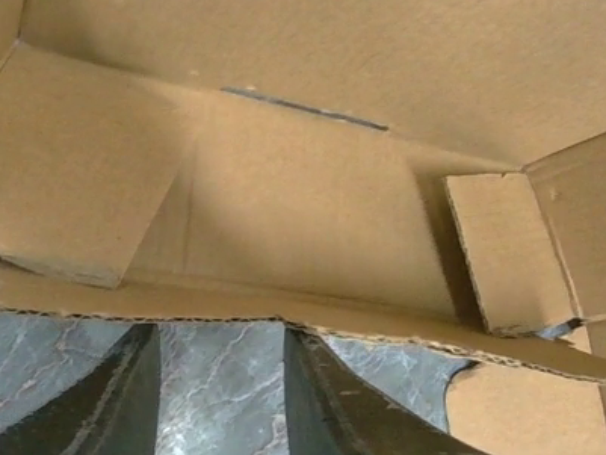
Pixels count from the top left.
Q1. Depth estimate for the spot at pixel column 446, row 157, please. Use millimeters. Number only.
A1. 237

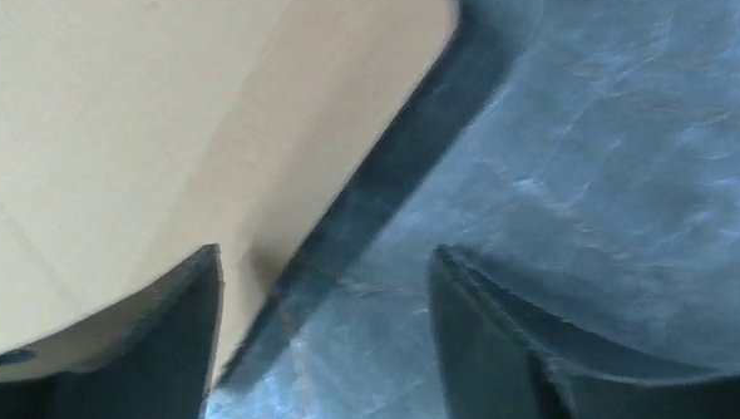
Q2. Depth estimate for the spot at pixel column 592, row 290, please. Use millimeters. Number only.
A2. 141

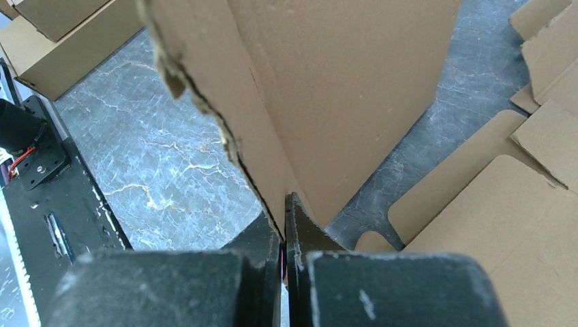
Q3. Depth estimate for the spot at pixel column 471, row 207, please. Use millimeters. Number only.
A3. 252

